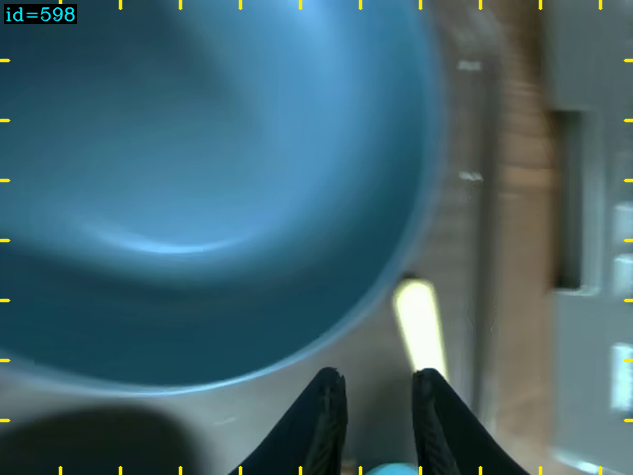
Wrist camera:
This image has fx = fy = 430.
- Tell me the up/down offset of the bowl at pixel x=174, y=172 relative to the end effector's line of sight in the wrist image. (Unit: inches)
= 0.7 up
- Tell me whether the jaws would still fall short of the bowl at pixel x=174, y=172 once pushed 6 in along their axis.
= no
